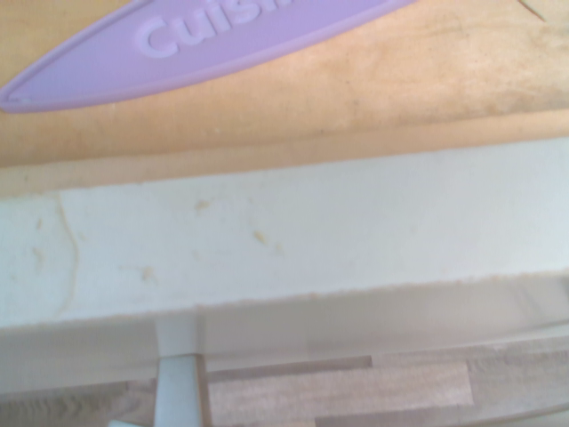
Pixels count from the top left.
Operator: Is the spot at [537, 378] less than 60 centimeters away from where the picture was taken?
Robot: No
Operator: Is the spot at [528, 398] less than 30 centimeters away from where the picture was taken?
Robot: No
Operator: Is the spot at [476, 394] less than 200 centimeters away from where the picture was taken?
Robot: Yes
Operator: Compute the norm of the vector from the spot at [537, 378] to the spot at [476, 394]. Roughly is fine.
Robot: Approx. 9 centimeters
